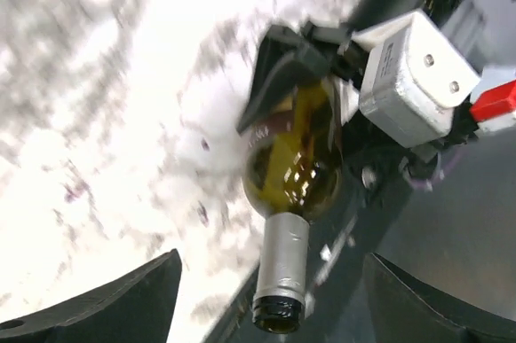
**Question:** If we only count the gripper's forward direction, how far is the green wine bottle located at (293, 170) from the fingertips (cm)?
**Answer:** 8.9

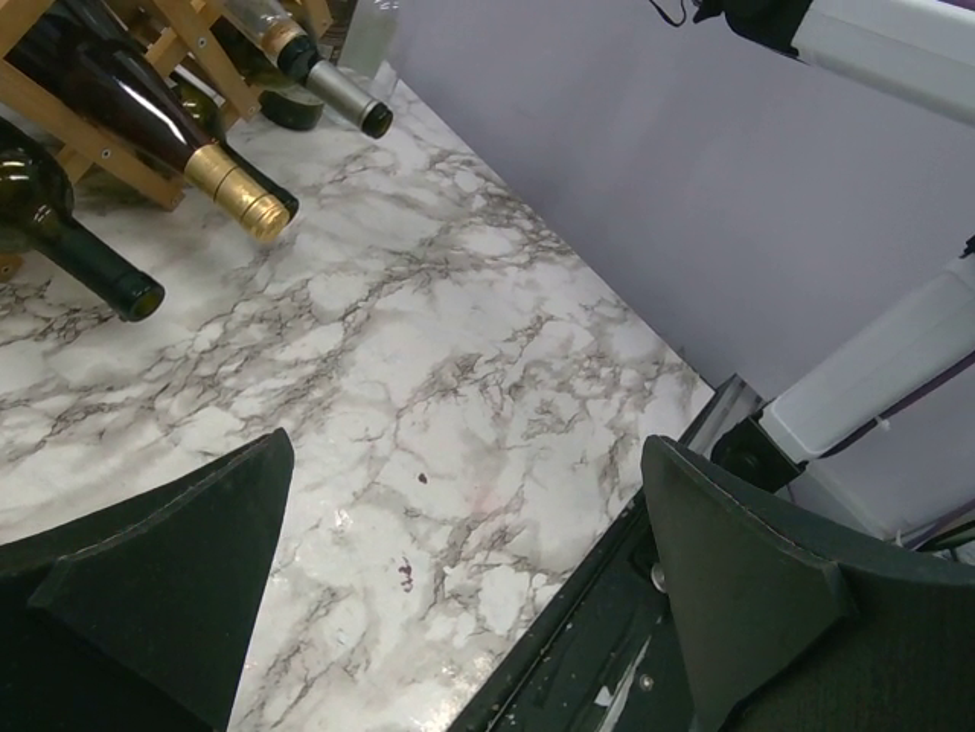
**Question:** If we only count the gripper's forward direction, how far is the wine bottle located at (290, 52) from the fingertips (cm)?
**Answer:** 32.7

